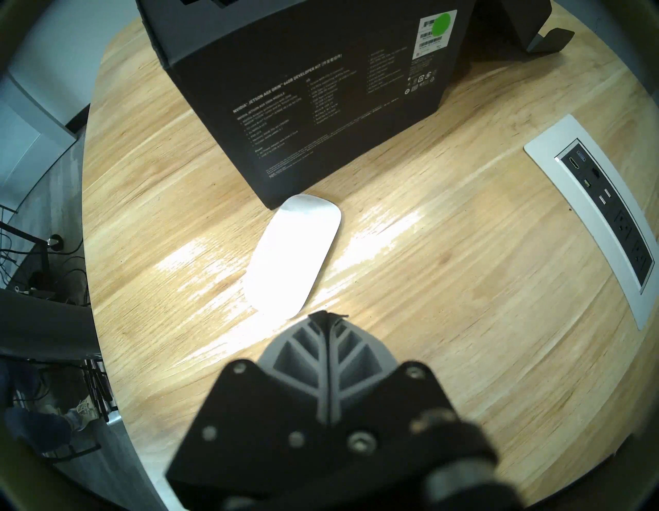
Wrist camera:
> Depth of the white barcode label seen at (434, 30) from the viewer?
It's 14.9 cm away.
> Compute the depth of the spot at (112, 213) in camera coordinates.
26.0 cm, roughly.
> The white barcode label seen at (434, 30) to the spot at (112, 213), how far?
Approximately 36.3 cm.
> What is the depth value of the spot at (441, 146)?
Roughly 24.2 cm.
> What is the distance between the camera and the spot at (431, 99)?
Around 22.8 cm.
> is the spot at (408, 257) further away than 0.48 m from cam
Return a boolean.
False
